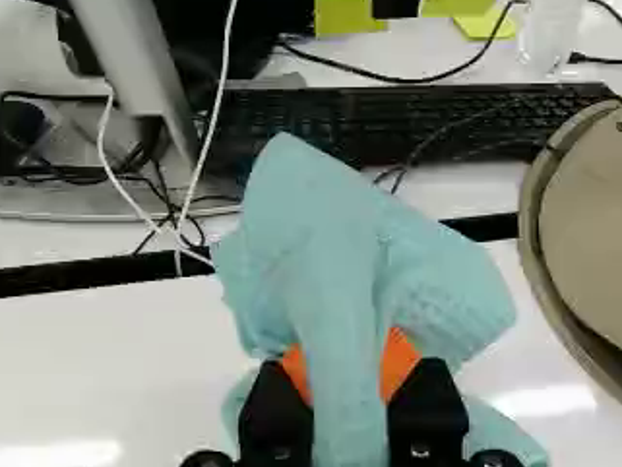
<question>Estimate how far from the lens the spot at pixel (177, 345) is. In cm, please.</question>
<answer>34.3cm</answer>
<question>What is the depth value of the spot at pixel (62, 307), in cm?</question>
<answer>37.3cm</answer>
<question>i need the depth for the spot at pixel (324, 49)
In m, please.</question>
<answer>0.607m</answer>
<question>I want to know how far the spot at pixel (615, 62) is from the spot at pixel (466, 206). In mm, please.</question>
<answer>328mm</answer>
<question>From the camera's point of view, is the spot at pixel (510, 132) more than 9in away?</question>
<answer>yes</answer>
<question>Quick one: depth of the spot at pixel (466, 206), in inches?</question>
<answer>16.3in</answer>
